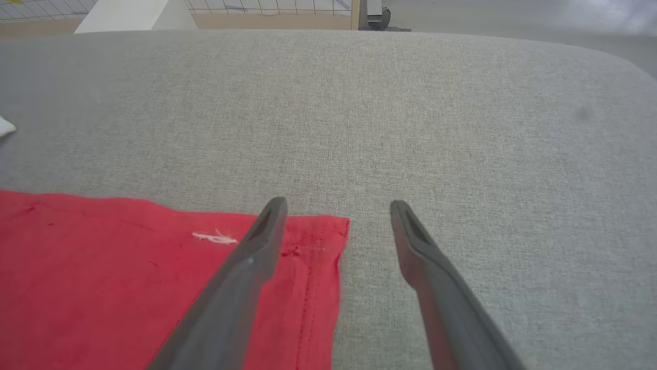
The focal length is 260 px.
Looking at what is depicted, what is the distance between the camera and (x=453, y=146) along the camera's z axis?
7.09 inches

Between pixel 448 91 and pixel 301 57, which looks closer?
pixel 448 91

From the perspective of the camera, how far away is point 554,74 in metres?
0.215

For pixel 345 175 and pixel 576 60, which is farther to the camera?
pixel 576 60

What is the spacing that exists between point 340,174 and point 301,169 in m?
0.026

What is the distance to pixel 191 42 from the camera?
0.250 meters

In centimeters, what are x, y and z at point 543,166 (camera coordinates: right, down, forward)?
(14.4, -1.2, 17.2)

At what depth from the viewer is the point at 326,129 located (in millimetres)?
190

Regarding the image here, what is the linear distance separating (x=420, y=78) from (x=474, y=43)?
0.263 ft

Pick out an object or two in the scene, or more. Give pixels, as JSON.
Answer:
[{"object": "grid-patterned fence", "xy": [264, 2]}]

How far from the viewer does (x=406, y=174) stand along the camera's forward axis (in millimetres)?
171

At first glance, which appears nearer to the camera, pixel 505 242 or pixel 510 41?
pixel 505 242

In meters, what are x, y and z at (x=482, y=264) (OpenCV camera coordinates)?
(0.087, 0.045, 0.146)

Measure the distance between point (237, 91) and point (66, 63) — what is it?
186mm

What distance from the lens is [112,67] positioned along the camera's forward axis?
0.233 m

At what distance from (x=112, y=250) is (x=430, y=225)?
0.620 ft

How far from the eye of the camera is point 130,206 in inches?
6.35

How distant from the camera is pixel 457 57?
0.745 ft
